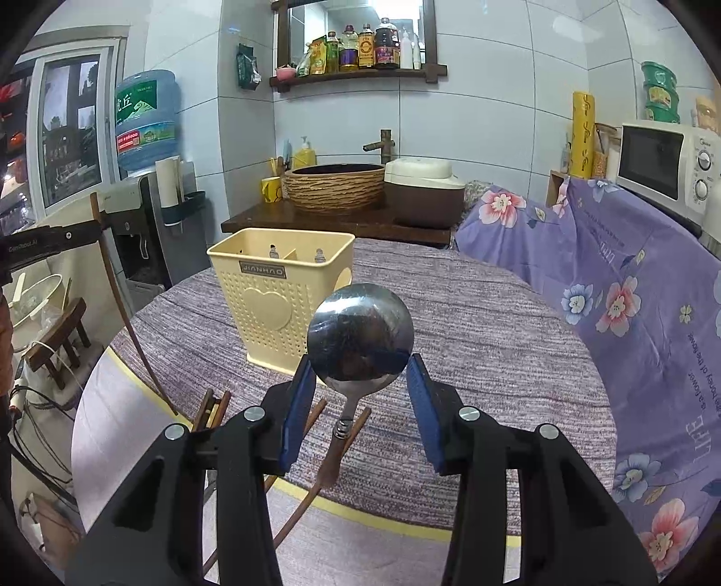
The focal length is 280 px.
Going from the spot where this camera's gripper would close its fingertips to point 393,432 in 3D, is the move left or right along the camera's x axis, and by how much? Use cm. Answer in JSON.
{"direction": "right", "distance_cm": 3.0}

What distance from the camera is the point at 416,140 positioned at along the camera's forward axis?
3.403ft

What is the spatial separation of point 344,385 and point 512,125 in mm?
1249

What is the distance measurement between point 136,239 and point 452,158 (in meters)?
1.318

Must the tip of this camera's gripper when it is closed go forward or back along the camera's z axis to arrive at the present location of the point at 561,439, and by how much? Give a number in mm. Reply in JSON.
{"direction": "back", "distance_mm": 73}

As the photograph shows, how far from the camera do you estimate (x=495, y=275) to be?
19.23 inches

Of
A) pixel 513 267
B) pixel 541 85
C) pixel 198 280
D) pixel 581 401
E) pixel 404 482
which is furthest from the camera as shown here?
pixel 541 85

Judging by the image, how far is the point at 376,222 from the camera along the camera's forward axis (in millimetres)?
802

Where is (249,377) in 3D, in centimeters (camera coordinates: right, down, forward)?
(-13.7, 10.5, 30.7)

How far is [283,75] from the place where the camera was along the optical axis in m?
0.888

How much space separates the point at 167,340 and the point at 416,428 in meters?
0.383

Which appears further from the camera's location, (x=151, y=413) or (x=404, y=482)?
(x=151, y=413)

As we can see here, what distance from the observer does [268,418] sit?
2.92 inches

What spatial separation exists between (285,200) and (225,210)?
0.273m

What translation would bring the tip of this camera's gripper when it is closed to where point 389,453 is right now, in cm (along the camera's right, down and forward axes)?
(2.4, 11.4, 9.7)

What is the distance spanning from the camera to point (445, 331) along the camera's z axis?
371 millimetres

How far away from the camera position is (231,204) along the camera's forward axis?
95.0 centimetres

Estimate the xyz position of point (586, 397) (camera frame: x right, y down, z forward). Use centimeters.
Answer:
(27.7, 13.1, 23.8)

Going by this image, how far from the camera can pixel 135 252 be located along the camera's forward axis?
82.0 centimetres

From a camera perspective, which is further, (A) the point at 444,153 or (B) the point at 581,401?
(A) the point at 444,153

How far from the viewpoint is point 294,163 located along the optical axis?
112.1cm

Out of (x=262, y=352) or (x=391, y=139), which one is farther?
(x=391, y=139)

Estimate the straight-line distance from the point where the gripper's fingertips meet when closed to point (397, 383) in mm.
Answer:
186

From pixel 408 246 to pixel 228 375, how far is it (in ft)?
1.541

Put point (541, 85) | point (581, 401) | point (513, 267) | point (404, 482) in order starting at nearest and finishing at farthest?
1. point (404, 482)
2. point (581, 401)
3. point (513, 267)
4. point (541, 85)

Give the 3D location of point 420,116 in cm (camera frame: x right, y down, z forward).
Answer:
(24.5, -73.1, 97.6)

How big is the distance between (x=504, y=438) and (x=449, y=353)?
0.934 ft
